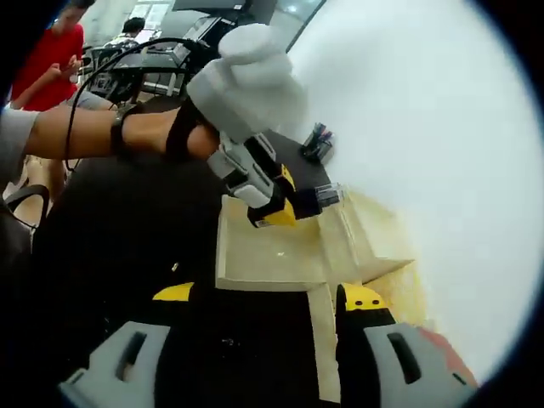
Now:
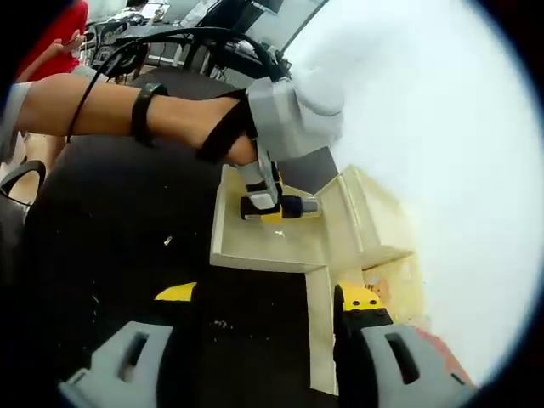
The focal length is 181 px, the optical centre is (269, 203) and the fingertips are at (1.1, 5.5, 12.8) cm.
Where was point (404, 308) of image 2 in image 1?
[406, 314]
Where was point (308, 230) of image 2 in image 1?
[306, 249]
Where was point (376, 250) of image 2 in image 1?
[373, 262]
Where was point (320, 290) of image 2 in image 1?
[322, 306]
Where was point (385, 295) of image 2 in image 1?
[387, 301]
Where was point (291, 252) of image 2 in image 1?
[292, 271]
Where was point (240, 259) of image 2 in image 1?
[244, 282]
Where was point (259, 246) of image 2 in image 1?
[262, 268]
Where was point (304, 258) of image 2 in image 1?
[305, 277]
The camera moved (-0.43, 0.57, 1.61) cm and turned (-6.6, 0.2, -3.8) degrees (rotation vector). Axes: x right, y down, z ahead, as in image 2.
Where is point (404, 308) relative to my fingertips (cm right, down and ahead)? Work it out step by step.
Match in image 1: (406, 314)
Lens distortion: large, but it has little effect on this depth
Without the rotation = (406, 314) rotated by (6.6, -0.2, 3.8) degrees = (390, 295)
Shift in x = 390 - 404 = -14 px
Pixels from centre = 390 - 269 = 121 px
Depth = (focal length * move right - pixels from centre * move ahead) / shift = (181 * (-0.43) - 121 * 1.61) / (-14) = (-77.83 - 194.81) / (-14) = -272.64 / (-14) = 19.5 cm
Right of the camera ~ 22.1 cm
Down from the camera ~ 17.2 cm
Offset = (right, down, depth) - fingertips = (22.1, 17.2, 19.5) - (1.1, 5.5, 12.8) = (21.0, 11.7, 6.7) cm
If I closed now, would that point be between the fingertips? no
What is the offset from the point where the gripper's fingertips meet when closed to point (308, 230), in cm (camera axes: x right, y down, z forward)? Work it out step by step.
Match in image 1: (306, 249)
Lens distortion: small
Without the rotation = (306, 249) rotated by (6.6, -0.2, 3.8) degrees = (302, 230)
Shift in x = 302 - 308 = -6 px, too small to triangulate
Depth ~ 30.9 cm
Right of the camera ~ 6.8 cm
Down from the camera ~ 4.8 cm
Offset = (right, down, depth) - fingertips = (6.8, 4.8, 30.9) - (1.1, 5.5, 12.8) = (5.7, -0.7, 18.1) cm
If I closed now, would that point be between the fingertips? no
